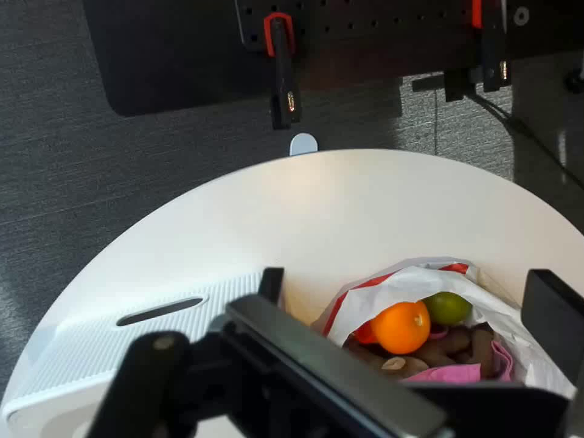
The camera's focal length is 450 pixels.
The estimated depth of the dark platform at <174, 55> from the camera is 0.50 m.
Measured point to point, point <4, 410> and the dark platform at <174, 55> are 0.39 m apart.
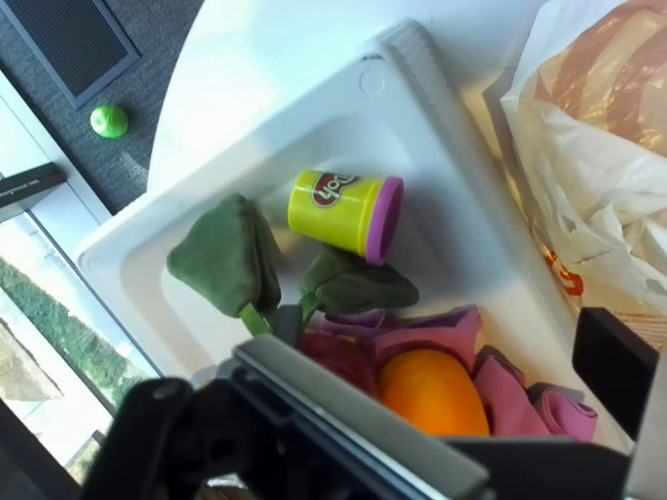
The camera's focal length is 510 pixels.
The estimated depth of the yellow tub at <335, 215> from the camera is 0.27 m.
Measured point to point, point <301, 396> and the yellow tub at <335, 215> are 0.18 m apart.
